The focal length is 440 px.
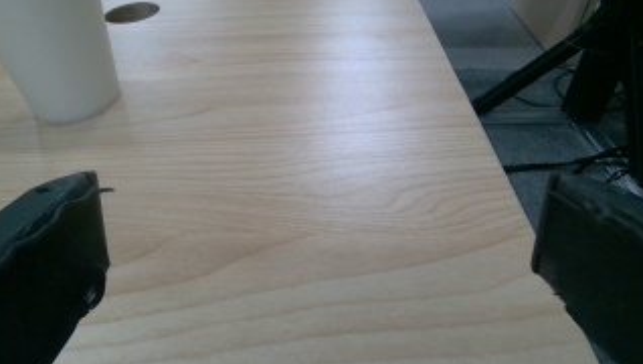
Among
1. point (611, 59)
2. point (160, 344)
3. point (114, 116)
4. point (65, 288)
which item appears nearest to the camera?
point (65, 288)

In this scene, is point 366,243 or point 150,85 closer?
point 366,243

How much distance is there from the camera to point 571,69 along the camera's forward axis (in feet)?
4.804

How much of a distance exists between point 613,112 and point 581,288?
1.531 m

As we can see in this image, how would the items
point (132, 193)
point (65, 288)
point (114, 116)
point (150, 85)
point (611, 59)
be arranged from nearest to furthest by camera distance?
point (65, 288)
point (132, 193)
point (114, 116)
point (150, 85)
point (611, 59)

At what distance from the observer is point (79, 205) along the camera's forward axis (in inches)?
2.86

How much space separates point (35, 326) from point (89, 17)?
0.210 metres

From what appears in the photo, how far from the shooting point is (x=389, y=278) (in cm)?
16.7

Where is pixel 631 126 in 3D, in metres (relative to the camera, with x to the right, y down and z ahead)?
(0.740, -0.135, 1.114)

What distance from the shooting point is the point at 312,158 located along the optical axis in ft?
0.718

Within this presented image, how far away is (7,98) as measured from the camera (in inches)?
10.52

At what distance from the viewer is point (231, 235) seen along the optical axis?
0.182m

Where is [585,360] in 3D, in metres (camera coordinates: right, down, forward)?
(0.081, 0.055, 0.146)

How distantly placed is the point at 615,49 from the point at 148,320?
134.7 centimetres

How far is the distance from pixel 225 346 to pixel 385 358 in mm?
52

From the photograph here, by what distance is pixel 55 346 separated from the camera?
0.215 ft

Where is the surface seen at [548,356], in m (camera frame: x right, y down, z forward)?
(0.071, 0.054, 0.146)

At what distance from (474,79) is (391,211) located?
1.492m

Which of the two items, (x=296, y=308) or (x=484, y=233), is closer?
(x=296, y=308)

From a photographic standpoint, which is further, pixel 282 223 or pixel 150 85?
pixel 150 85

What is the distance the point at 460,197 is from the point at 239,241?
9.7 cm

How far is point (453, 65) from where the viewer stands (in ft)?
5.362

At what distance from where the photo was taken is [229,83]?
0.275 meters
